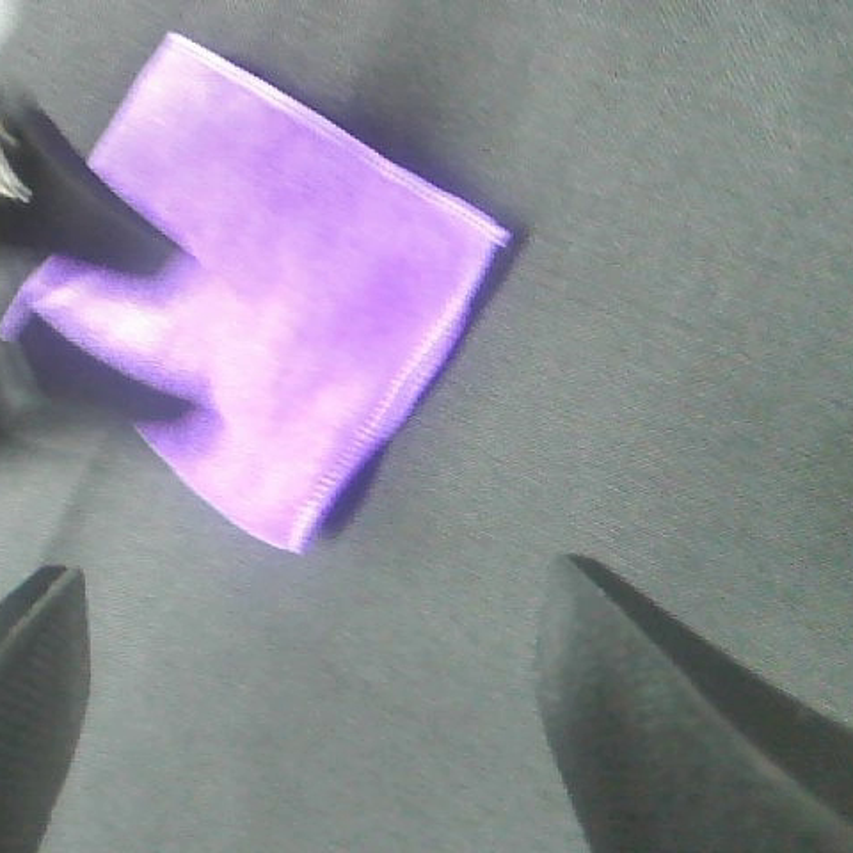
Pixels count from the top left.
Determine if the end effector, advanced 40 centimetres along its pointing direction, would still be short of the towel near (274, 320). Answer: Nope
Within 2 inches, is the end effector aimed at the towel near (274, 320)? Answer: Yep
